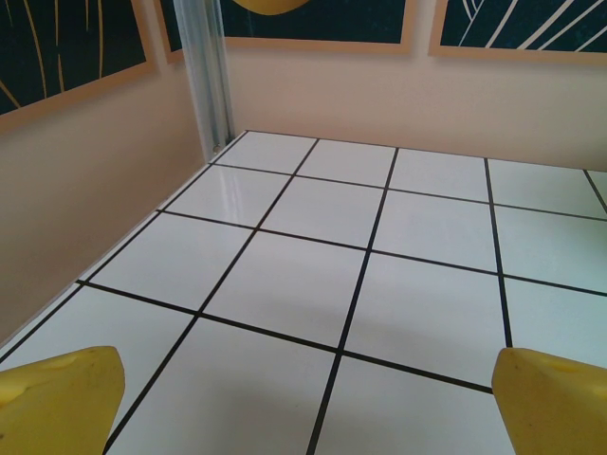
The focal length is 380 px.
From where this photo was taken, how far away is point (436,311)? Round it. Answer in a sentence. The distance from the camera to point (436,311) is 10 in.
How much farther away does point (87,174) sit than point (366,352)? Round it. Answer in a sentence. The difference in camera distance, point (87,174) minus point (366,352), is 4 in.
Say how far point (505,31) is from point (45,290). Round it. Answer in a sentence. In the real scene, point (505,31) and point (45,290) are separated by 20 in, point to point.
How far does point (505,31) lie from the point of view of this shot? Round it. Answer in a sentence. In this image, the depth of point (505,31) is roughly 15 in.
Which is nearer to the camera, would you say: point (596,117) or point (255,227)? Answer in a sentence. The nearer to the camera, of point (596,117) and point (255,227), is point (255,227).
